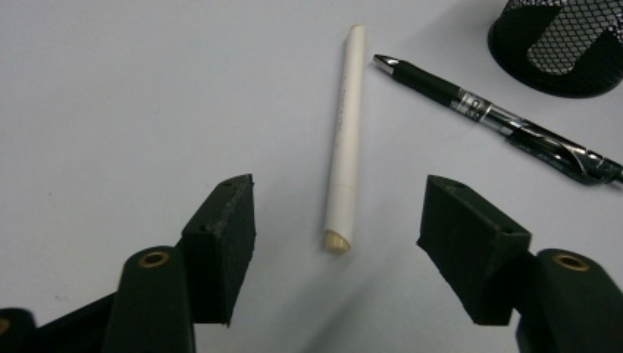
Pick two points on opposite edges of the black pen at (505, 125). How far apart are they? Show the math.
Real size ~ 14.0 cm
Edges: (373, 60), (616, 181)
Apparent size = sqrt((616 - 373)**2 + (181 - 60)**2) = 271 px
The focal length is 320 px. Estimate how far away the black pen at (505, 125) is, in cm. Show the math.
Distance from the camera = focal length * real size / apparent size = 320 * 14.0 / 271 = 16.5 cm
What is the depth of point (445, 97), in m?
0.180
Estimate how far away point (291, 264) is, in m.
0.144
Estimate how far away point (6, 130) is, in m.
0.175
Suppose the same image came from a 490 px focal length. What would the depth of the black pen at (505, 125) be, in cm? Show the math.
Distance from the camera = focal length * real size / apparent size = 490 * 14.0 / 271 = 25.3 cm
